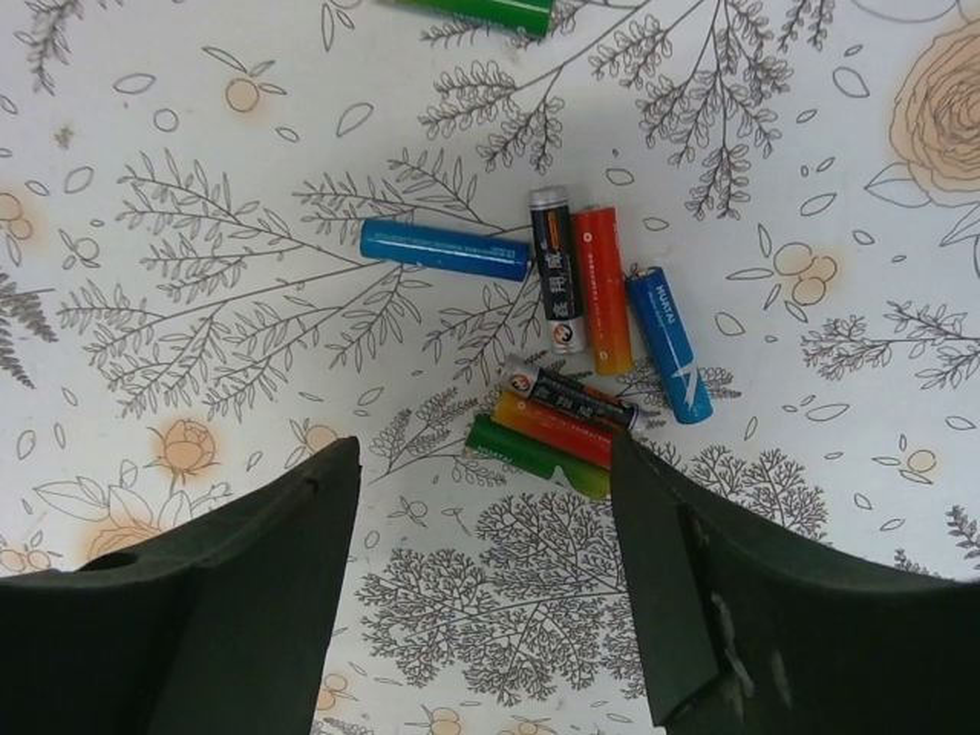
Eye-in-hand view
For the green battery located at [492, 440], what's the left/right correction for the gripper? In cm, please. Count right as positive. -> +0.2
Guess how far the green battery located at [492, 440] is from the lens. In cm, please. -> 16.9
